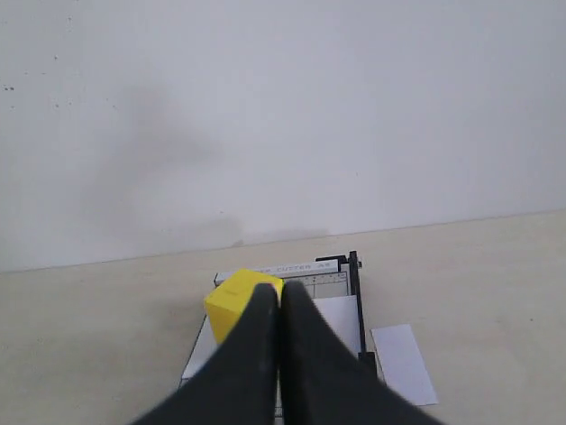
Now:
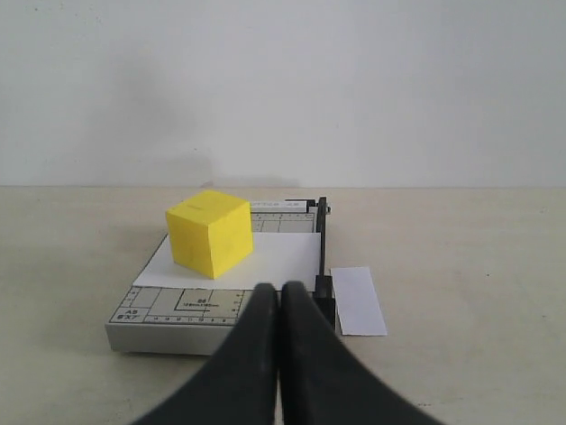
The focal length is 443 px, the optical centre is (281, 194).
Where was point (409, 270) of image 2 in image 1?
[451, 323]
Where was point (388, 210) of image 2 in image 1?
[421, 253]
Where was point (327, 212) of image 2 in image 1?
[359, 266]
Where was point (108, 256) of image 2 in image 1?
[153, 338]
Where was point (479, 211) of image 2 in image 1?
[513, 244]
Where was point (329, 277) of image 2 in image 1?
[372, 355]
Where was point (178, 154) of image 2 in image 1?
[206, 219]
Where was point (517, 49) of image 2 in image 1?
[529, 78]
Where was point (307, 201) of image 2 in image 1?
[338, 259]
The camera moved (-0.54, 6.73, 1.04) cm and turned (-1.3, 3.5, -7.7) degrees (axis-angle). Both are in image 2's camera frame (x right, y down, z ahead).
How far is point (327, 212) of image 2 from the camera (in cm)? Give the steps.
In image 1: (359, 266)
Lens distortion: small
With the camera's turn undone = (359, 266) rotated by (1.3, -3.5, 7.7) degrees = (322, 263)
Parallax in y = 263 − 212 = 51 px
Pixels from centre = 263 − 194 = 69 px
Depth = (focal length × move down − pixels from centre × move ahead) ÷ parallax = (443 × 6.73 − 69 × 1.04) ÷ 51 = (2981.39 − 71.76) ÷ 51 = 2909.63 ÷ 51 = 57.1 cm
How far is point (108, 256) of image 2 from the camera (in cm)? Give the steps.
In image 1: (153, 338)
Lens distortion: small
With the camera's turn undone = (153, 338) rotated by (1.3, -3.5, 7.7) degrees = (106, 309)
Parallax in y = 309 − 256 = 53 px
Pixels from centre = 309 − 194 = 115 px
Depth = (focal length × move down − pixels from centre × move ahead) ÷ parallax = (443 × 6.73 − 115 × 1.04) ÷ 53 = (2981.39 − 119.6) ÷ 53 = 2861.79 ÷ 53 = 54.0 cm
